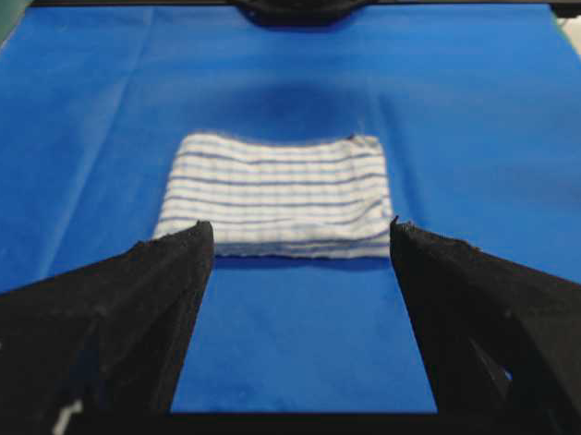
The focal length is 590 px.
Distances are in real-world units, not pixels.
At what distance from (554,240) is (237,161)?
0.879ft

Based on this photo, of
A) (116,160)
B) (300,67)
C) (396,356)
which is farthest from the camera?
(300,67)

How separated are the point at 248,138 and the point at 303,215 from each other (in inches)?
5.21

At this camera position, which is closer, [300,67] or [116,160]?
[116,160]

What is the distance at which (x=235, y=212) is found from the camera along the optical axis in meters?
0.47

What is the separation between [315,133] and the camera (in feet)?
1.88

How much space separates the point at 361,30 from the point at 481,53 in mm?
150

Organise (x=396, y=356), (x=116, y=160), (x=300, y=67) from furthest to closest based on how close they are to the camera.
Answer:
(x=300, y=67), (x=116, y=160), (x=396, y=356)

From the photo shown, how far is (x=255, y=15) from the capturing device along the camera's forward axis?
2.569 ft

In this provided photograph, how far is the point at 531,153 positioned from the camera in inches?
21.47

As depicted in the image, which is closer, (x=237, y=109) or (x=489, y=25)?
(x=237, y=109)

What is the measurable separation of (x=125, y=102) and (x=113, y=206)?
171mm

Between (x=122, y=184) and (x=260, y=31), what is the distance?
1.080 feet

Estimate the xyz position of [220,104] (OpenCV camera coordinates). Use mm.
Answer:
(-74, -118, 614)

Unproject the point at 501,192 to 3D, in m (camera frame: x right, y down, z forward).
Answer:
(0.179, -0.021, 0.503)

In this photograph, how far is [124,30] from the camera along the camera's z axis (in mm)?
753

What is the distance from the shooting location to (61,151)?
55.3 centimetres

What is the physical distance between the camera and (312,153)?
531mm

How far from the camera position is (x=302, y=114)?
60.0 centimetres

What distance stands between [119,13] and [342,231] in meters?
0.53

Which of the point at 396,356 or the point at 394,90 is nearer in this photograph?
the point at 396,356

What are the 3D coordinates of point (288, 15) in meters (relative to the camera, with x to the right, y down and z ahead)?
(-0.002, -0.263, 0.762)

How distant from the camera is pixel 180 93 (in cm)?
63.3
